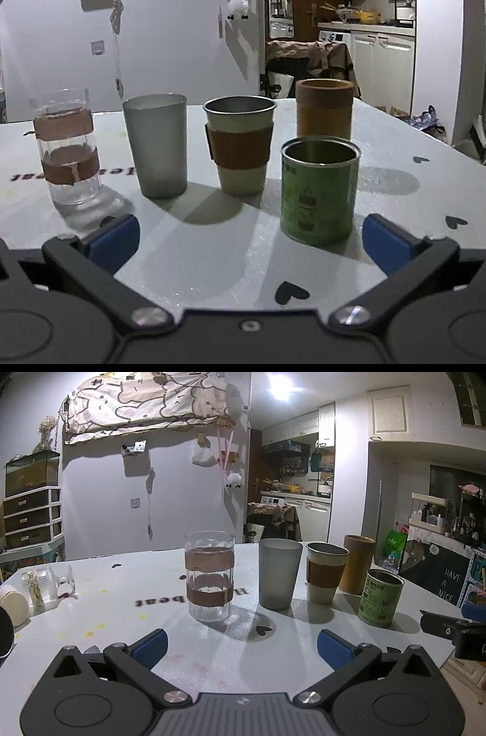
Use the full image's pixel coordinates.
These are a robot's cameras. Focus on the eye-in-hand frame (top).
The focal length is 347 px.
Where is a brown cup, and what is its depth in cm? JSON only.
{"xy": [324, 110], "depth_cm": 39.7}
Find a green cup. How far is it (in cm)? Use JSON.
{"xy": [317, 190], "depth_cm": 28.8}
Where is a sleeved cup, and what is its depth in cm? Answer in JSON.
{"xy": [240, 144], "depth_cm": 37.3}
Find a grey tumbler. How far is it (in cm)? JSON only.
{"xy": [156, 144], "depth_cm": 37.1}
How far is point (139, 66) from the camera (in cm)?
132.2
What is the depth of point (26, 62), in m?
1.208
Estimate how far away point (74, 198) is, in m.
0.370
